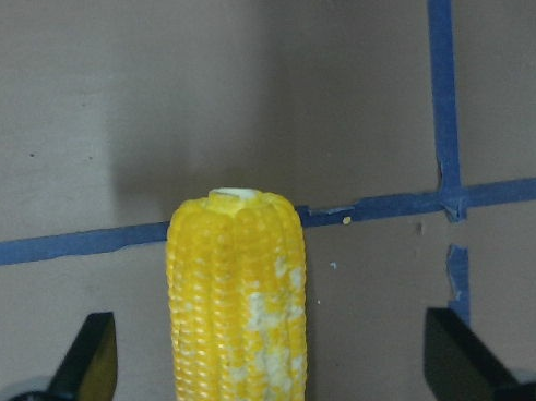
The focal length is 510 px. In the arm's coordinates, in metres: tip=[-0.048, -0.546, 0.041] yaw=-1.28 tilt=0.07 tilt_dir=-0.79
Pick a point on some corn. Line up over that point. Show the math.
Corn: pixel (235, 247)
Where the gripper would land: (261, 307)
Offset right in the image ≈ -0.009 m
Offset up in the image ≈ 0.020 m
Image right, in the arm's axes = (cos(yaw), sin(yaw)) = (cos(-1.28), sin(-1.28)) = (0.287, -0.958)
Image up, in the arm's axes = (-sin(yaw), cos(yaw)) = (0.958, 0.287)
Move = offset right * image right + offset up * image up = -0.009 * (0.287, -0.958) + 0.020 * (0.958, 0.287) = (0.017, 0.014) m
Goal = tip + move = (-0.048, -0.546) + (0.017, 0.014) = (-0.031, -0.532) m
Distance to move = sqrt(0.017^2 + 0.014^2) = 0.022 m
Already lined up (within 0.02 m)? 0.022 >= 0.02, so no
